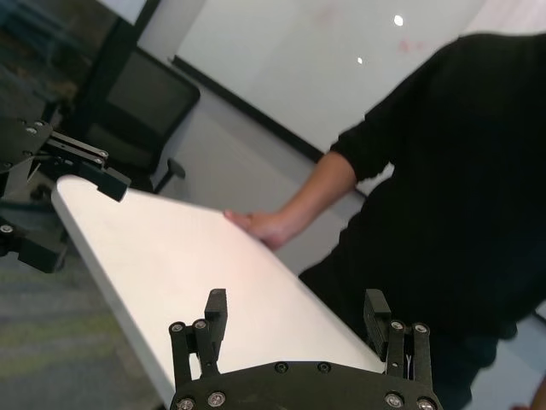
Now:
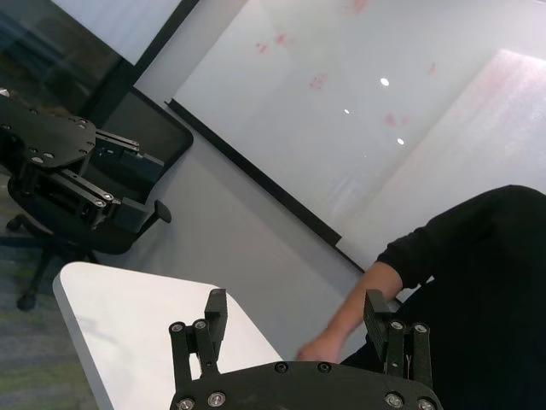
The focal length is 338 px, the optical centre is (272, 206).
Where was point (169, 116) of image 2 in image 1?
[174, 73]
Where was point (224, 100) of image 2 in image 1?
[228, 48]
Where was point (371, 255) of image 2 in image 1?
hidden
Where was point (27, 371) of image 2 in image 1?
[64, 322]
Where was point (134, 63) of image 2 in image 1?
[133, 21]
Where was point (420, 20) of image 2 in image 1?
out of view
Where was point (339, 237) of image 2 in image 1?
hidden
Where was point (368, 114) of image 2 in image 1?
[379, 43]
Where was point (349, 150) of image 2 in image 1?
[361, 85]
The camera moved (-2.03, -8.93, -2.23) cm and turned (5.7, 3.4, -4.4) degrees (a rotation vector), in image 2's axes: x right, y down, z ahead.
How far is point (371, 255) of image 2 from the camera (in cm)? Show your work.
Match in image 1: hidden, so can't triangulate
Depth: about 125.7 cm
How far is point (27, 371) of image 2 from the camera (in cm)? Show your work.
Match in image 1: (64, 322)
Lens distortion: small
Without the rotation = (64, 322) rotated by (-5.7, -3.4, 4.4) degrees = (16, 348)
Shift in y = 348 - 371 = -23 px
Pixels from centre = 348 - 206 = 142 px
Depth = (focal length * move down - pixels from centre * move ahead) / shift = (338 * (-8.93) - 142 * (-2.23)) / (-23) = (-3018.34 - (-316.66)) / (-23) = -2701.68 / (-23) = 117.5 cm
